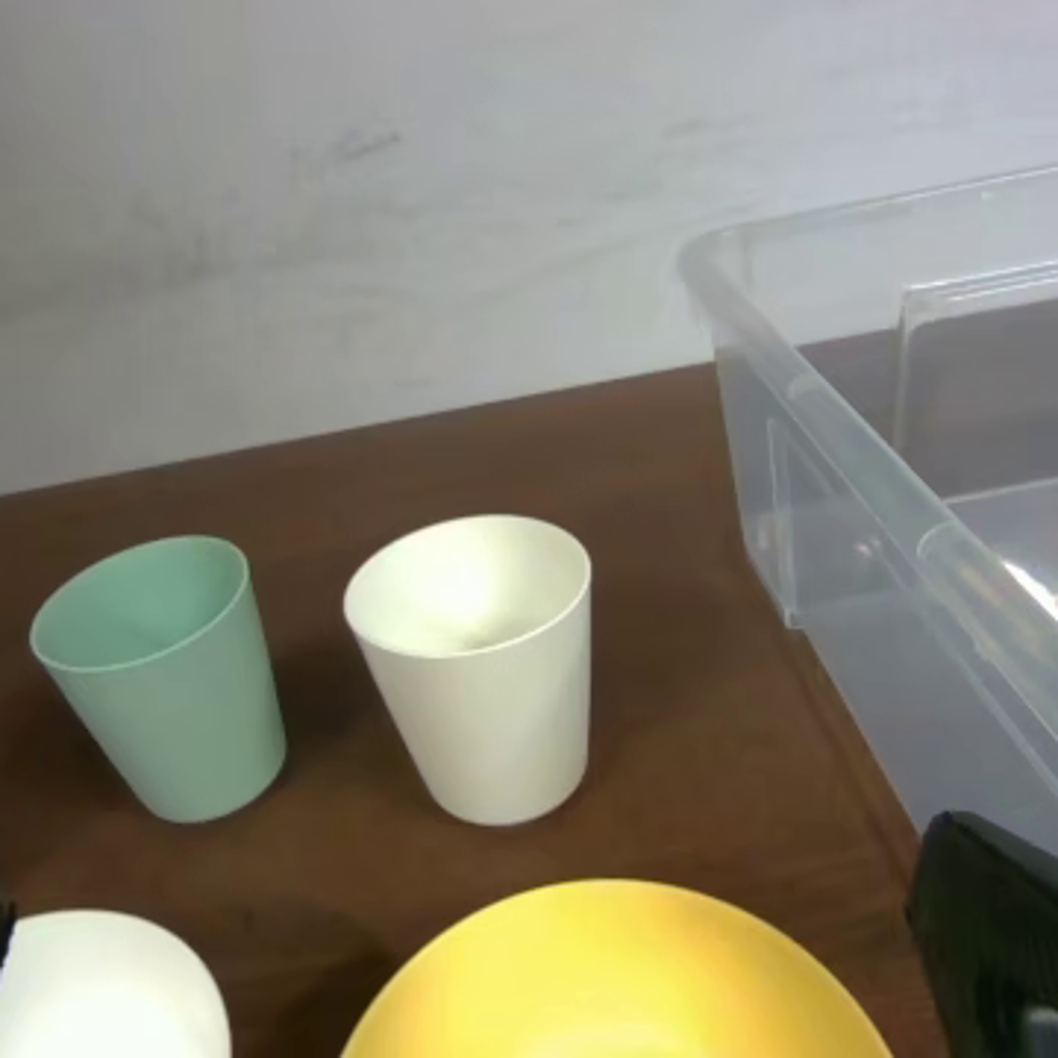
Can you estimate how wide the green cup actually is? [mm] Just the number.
65
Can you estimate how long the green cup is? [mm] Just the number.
101
